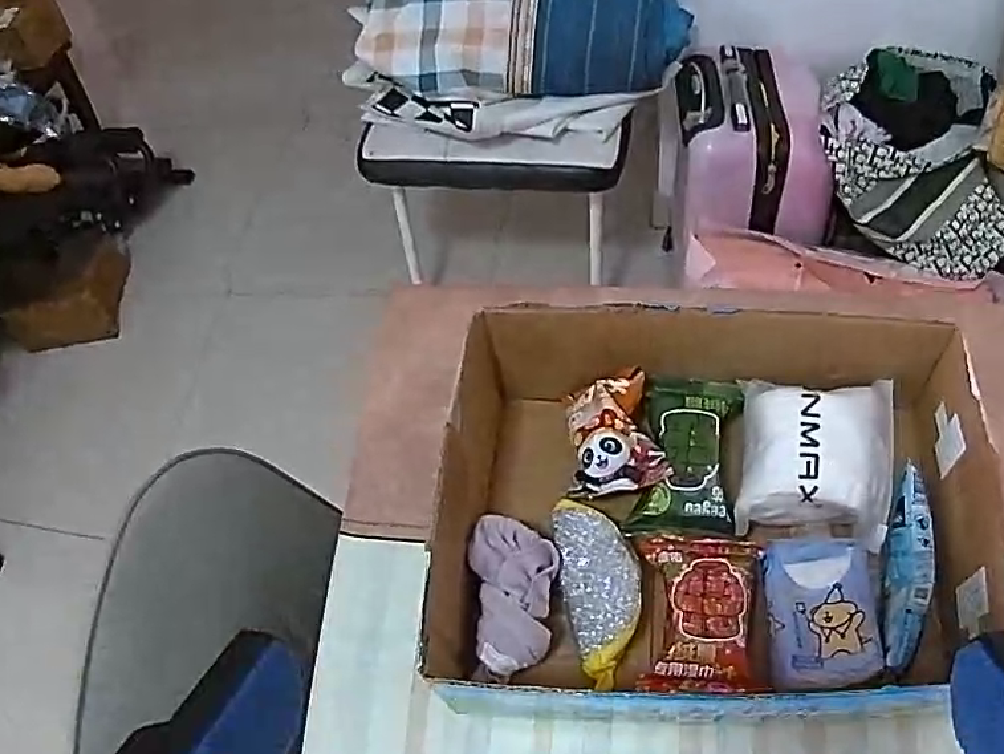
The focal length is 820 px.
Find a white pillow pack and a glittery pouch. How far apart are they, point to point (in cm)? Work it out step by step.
White pillow pack: at (812, 455), depth ≈ 52.4 cm
Glittery pouch: at (600, 595), depth ≈ 49.6 cm
Gap across the image ≈ 16.2 cm
Depth gap = 52.4 - 49.6 = 2.8 cm
Distance = √(gap across the image² + depth gap²) = √(16.2² + 2.8²) = 16.4 cm
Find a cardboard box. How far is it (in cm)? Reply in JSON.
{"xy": [982, 489], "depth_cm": 48.2}
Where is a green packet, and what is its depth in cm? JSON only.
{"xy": [690, 449], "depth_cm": 54.7}
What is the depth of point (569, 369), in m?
0.587
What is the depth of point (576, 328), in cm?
54.9
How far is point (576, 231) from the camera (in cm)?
169.5
